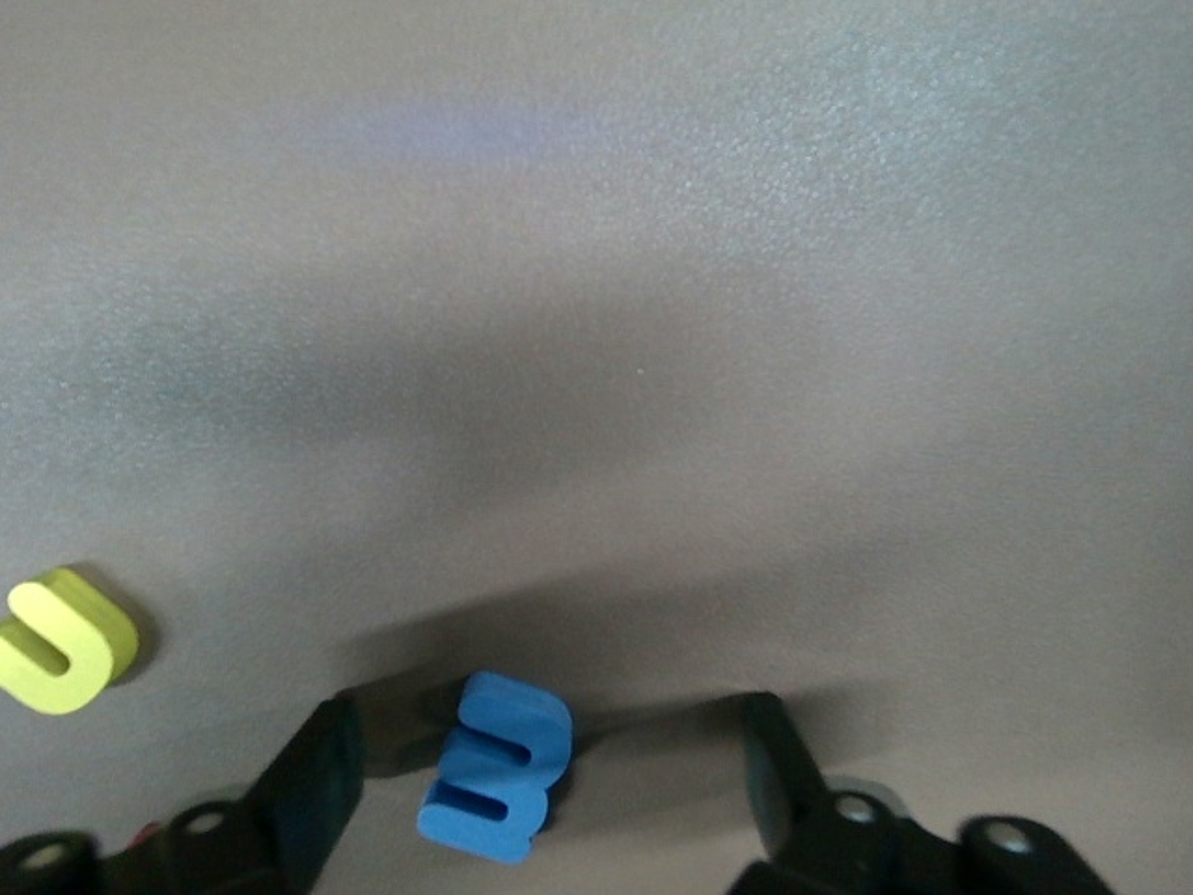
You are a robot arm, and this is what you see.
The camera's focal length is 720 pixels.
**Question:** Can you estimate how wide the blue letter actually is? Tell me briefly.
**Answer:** Close to 2 cm.

